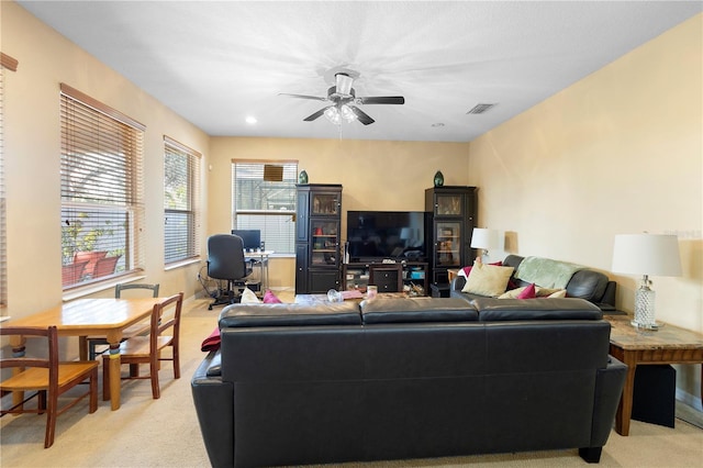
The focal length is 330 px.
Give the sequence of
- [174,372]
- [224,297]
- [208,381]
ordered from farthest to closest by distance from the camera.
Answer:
[224,297]
[174,372]
[208,381]

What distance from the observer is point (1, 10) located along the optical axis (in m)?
2.21

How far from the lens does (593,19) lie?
2.36m

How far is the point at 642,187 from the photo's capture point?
272cm

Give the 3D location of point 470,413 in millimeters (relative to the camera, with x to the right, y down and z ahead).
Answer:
(603, 909, 1683)

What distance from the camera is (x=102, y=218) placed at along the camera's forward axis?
3285 millimetres

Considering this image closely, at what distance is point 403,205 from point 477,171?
4.53 ft

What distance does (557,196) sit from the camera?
12.3ft

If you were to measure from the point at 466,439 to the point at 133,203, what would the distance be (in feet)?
12.8

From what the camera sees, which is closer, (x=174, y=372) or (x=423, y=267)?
(x=174, y=372)

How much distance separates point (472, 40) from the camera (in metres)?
2.63

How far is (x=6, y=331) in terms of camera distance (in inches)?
72.6

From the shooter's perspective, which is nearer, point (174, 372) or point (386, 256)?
point (174, 372)

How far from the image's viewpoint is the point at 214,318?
443 centimetres

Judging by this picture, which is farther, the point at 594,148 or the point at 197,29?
the point at 594,148

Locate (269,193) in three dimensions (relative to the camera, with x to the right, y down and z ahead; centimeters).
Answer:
(-148, -72, 600)

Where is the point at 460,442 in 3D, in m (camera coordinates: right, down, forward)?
(0.56, 1.07, 1.71)

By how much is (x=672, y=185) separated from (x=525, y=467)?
229cm

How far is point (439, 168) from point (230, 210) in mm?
3831

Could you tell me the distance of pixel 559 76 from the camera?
329cm

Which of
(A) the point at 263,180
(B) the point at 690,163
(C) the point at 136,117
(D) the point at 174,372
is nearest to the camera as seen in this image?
(B) the point at 690,163

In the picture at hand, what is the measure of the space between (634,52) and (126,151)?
4932 millimetres

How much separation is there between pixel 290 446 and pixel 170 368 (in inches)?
73.7
